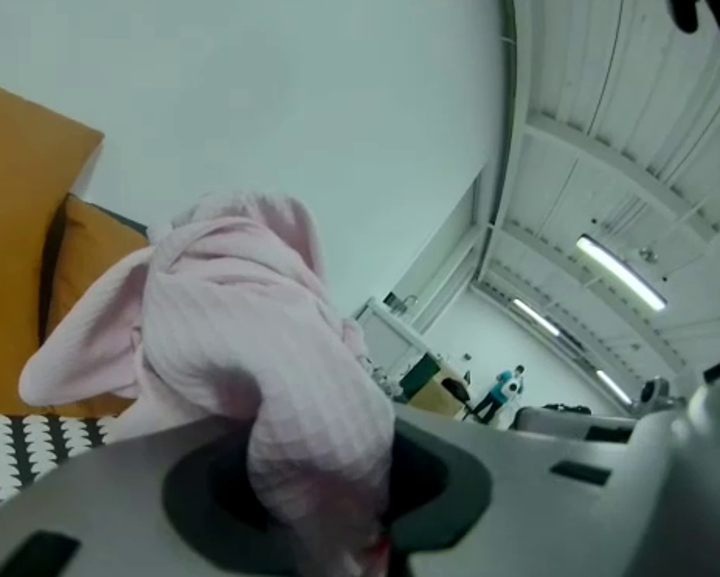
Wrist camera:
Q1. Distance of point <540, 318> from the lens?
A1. 414.1 cm.

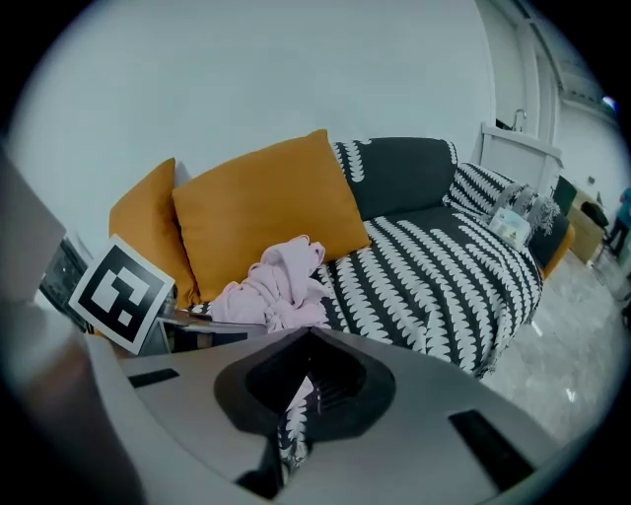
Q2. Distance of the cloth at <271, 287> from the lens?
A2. 20.1 cm.

